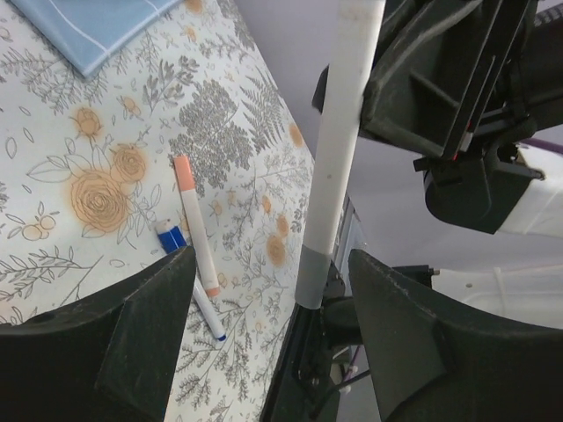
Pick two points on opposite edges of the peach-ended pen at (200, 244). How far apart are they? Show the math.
Real size ≈ 12.2 cm
Edge pixels: (179, 156), (213, 295)
Size in pixels = sqrt((213 - 179)^2 + (295 - 156)^2) = 143 px
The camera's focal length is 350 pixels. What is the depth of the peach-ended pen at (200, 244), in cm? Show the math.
Distance = focal length * real size / size in pixels = 350 * 12.2 / 143 = 29.9 cm
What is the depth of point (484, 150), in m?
0.24
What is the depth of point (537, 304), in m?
0.32
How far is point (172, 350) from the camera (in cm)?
11.3
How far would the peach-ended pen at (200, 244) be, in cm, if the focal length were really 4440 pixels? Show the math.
Distance = focal length * real size / size in pixels = 4440 * 12.2 / 143 = 378.8 cm
